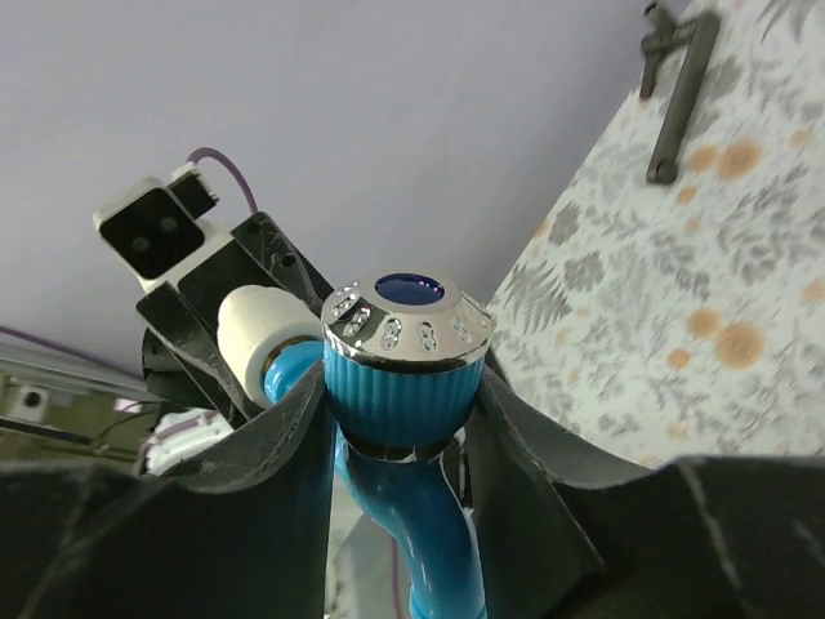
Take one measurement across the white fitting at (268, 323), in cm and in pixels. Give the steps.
Physical size: about 3.6 cm
Opposite edges: (231, 370), (292, 294)
Apparent size = sqrt((292 - 231)^2 + (370 - 294)^2) = 97 px
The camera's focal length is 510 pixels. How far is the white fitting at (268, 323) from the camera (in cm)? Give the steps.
Distance = focal length * physical size / apparent size = 510 * 3.6 / 97 = 18.9 cm
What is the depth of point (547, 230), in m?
0.708
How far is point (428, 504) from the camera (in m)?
0.120
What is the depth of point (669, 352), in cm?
47.6
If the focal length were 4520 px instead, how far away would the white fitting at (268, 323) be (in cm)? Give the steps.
Distance = focal length * physical size / apparent size = 4520 * 3.6 / 97 = 167.8 cm
